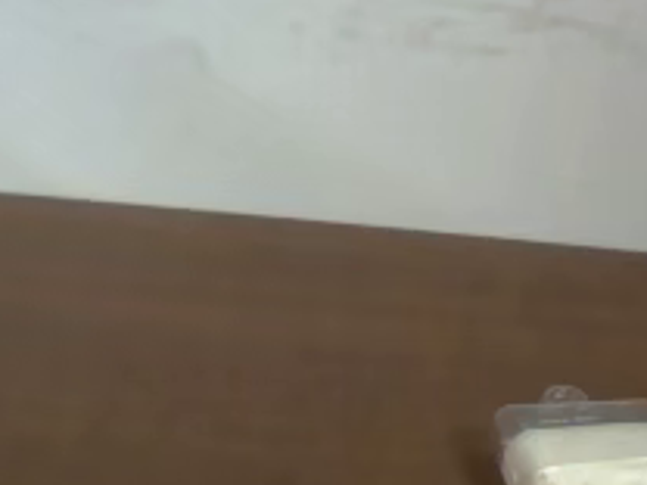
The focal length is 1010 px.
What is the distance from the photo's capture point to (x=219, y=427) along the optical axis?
42.2cm

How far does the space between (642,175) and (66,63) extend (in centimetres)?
35.4

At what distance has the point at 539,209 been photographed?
63.9 cm

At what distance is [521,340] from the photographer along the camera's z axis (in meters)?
0.52

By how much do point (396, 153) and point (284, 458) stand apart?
26.6cm

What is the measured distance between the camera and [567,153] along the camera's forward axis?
62.6 cm

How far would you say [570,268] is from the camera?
609 mm

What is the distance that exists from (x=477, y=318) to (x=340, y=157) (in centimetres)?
14.5

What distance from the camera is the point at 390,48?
1.969ft

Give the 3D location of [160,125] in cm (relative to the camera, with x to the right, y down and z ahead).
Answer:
(-10.0, -7.0, 61.9)

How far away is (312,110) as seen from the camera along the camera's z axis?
615 millimetres

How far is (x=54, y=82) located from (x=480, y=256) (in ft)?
0.91

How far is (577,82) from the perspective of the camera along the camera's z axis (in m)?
0.61

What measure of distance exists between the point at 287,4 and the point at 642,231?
0.857 ft

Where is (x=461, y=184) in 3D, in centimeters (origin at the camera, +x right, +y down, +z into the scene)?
(8.5, -3.4, 63.3)

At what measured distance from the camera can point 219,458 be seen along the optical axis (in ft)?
1.32

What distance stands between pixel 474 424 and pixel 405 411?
0.03 metres

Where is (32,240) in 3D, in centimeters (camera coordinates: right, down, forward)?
(-16.6, 0.0, 57.2)
